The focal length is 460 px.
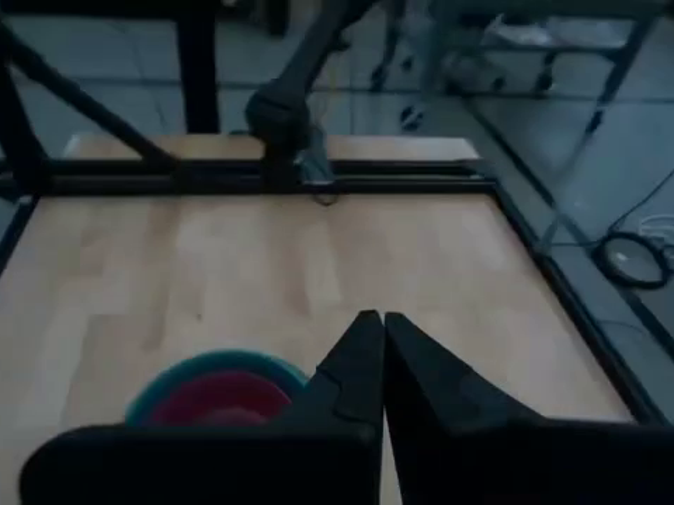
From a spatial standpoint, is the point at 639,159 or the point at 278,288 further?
the point at 639,159

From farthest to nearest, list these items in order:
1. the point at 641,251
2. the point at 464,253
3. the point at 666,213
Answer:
the point at 666,213
the point at 641,251
the point at 464,253

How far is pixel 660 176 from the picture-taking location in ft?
8.649

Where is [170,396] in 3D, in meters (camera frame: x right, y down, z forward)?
(-0.120, 0.104, 0.327)

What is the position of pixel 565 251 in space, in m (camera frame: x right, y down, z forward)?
(0.999, -0.003, 2.009)

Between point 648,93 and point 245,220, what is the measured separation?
13.389ft

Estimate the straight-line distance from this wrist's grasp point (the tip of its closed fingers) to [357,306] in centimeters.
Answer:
48.2

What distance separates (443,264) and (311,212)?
0.715 feet

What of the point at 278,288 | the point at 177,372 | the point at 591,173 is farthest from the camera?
the point at 591,173

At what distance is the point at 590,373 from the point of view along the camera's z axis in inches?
21.65

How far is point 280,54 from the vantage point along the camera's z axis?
3336 millimetres

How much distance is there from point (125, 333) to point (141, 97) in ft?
7.792

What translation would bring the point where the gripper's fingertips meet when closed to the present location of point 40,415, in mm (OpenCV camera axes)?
(-299, 140, 327)

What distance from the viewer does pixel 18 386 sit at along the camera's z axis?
45.6 cm

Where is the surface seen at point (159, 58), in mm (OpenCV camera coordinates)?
(-1164, -1273, 2969)

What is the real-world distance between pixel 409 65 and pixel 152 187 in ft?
9.900

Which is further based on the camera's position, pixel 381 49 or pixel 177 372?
pixel 381 49

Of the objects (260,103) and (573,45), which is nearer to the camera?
(260,103)

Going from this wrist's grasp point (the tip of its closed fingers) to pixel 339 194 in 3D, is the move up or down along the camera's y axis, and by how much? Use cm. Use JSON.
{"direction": "up", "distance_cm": 11.6}

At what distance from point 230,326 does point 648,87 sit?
433.7 cm

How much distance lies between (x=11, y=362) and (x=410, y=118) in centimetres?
250.1

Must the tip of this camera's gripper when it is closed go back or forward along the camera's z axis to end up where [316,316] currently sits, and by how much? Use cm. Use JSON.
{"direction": "forward", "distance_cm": 45.9}

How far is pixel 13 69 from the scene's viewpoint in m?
0.616

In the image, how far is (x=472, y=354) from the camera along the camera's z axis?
0.554 meters

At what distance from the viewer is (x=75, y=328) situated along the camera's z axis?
51.3 centimetres

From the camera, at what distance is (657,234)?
2.146 meters

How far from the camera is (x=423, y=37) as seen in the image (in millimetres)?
2740
